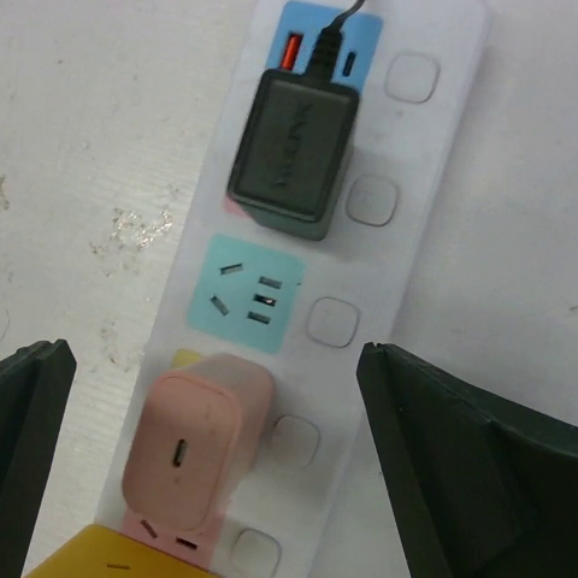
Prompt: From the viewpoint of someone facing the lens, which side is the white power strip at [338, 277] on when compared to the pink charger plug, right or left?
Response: left

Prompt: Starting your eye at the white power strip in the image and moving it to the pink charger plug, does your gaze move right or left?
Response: left

